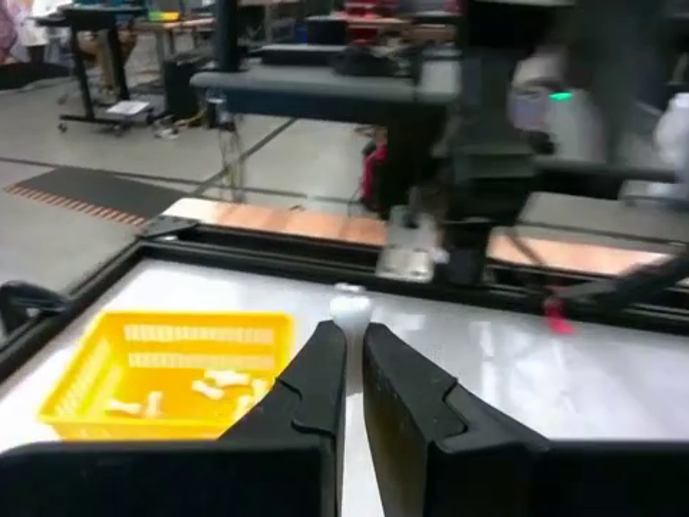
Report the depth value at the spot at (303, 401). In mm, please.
67 mm
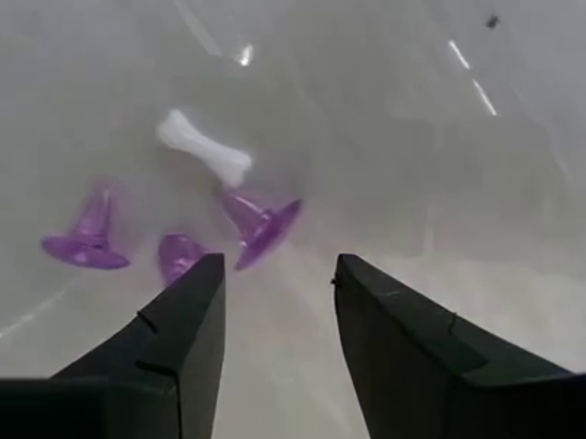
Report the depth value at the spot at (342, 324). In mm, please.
103 mm
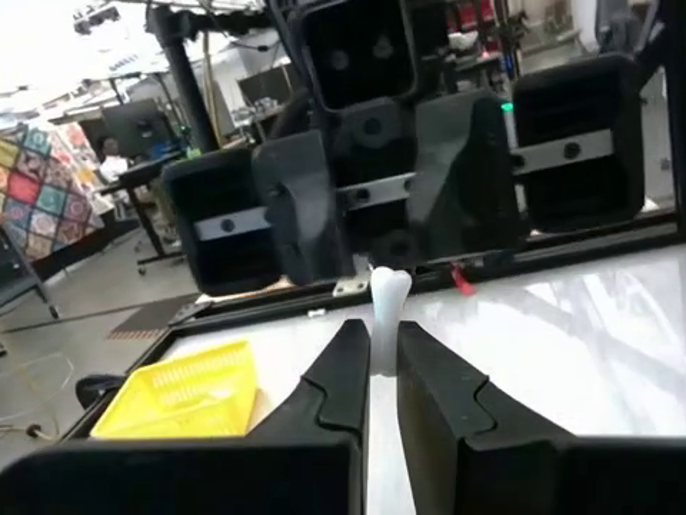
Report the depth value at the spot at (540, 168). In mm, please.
177 mm
